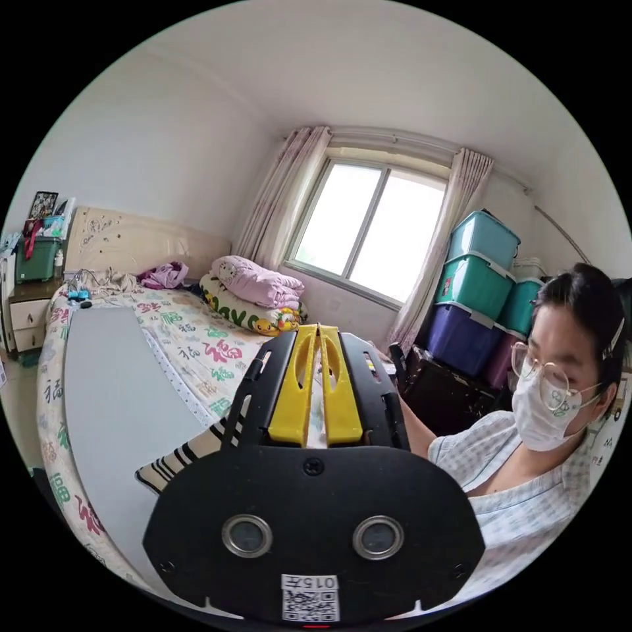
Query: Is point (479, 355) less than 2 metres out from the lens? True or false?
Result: True.
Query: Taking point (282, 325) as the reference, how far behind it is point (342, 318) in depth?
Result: Approximately 0.33 metres.
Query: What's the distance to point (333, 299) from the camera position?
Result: Approximately 1.70 metres.
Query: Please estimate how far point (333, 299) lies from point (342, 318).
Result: Approximately 0.19 metres.
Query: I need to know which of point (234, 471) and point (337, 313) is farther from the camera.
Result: Point (337, 313).
